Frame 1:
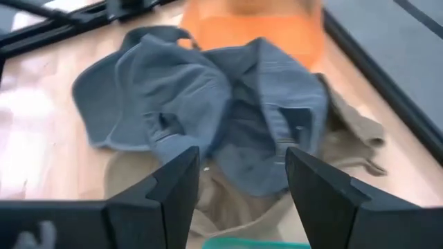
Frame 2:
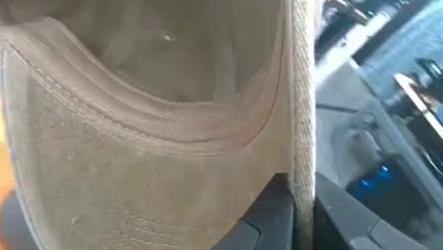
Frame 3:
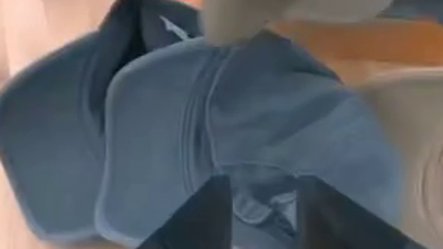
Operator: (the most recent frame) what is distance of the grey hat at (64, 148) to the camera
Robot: 410 millimetres
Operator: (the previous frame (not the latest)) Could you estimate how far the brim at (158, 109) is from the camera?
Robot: 172 millimetres
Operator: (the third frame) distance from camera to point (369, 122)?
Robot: 332 millimetres
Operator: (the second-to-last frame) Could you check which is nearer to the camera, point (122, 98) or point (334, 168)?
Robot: point (122, 98)
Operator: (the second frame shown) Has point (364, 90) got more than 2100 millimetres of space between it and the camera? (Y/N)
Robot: Y
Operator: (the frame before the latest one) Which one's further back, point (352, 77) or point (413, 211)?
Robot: point (352, 77)
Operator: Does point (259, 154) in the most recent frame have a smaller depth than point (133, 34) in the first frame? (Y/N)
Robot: Y
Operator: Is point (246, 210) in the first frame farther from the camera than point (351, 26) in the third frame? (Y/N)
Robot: N
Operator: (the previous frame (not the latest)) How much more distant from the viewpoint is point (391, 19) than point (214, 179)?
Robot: 3326 millimetres
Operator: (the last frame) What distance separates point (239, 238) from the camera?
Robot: 322 millimetres
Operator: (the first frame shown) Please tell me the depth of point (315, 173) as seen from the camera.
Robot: 79 millimetres
